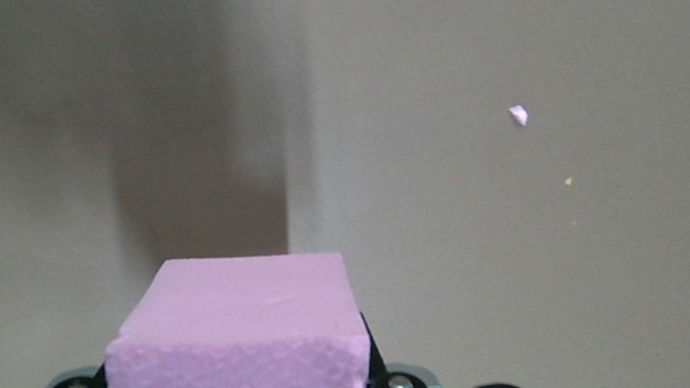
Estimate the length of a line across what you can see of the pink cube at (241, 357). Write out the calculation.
Physical span ~ 5.8 cm
Endpoints: (106, 357), (368, 357)
Span in pixels = 368 - 106 = 262 px
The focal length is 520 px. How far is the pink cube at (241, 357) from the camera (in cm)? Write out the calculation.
Distance from the camera = focal length * physical span / span in pixels = 520 * 5.8 / 262 = 11.5 cm
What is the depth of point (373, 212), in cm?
25.0
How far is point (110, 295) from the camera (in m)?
0.231
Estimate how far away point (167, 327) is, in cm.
12.1
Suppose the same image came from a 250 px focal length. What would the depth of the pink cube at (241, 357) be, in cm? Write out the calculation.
Distance from the camera = focal length * physical span / span in pixels = 250 * 5.8 / 262 = 5.5 cm
